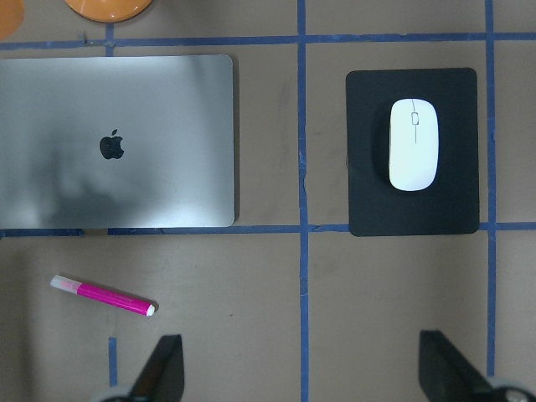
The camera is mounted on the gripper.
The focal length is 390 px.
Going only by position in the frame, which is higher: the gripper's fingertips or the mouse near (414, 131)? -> In the frame, the mouse near (414, 131) appears higher than the gripper's fingertips.
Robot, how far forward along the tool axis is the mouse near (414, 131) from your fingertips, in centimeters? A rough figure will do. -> Roughly 32 centimeters.
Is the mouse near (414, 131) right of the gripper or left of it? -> Easy: right.
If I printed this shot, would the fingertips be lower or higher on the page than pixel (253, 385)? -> In the shot, the fingertips appear higher than pixel (253, 385).
